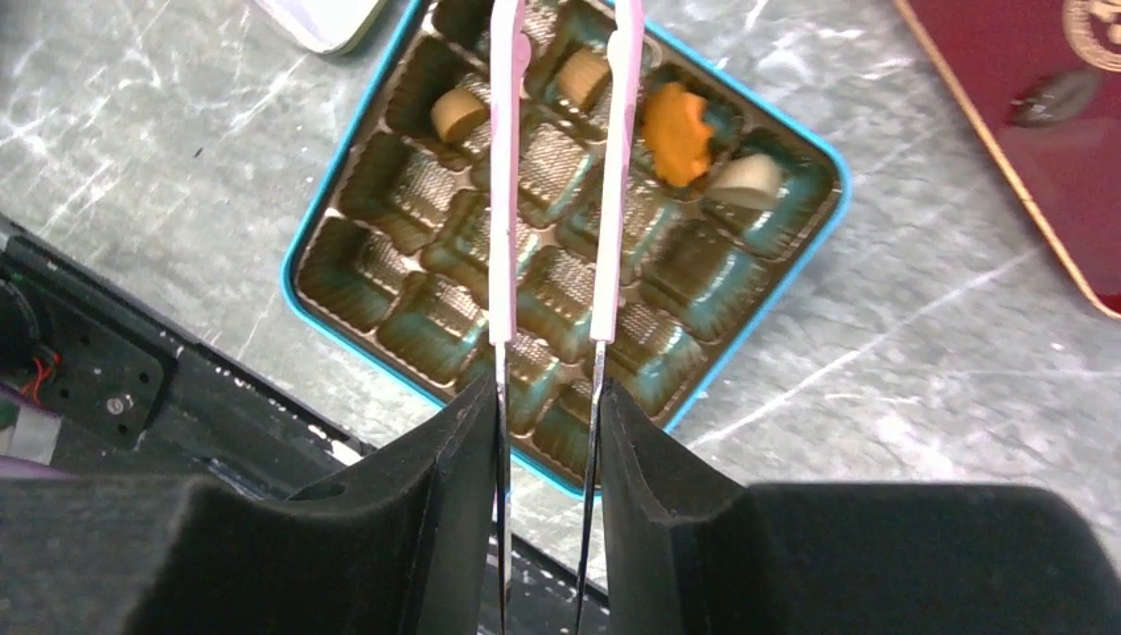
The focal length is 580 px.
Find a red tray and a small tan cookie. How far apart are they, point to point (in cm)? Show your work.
Red tray: at (998, 42), depth ≈ 24.4 cm
Small tan cookie: at (460, 113), depth ≈ 25.9 cm
Difference across the image ≈ 23.6 cm
Depth difference = 25.9 - 24.4 = 1.5 cm
Distance = sqrt(difference across the image^2 + depth difference^2) = sqrt(23.6^2 + 1.5^2) = 23.6 cm
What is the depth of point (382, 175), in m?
0.271
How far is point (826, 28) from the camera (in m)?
0.254
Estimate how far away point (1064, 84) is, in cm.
23.7
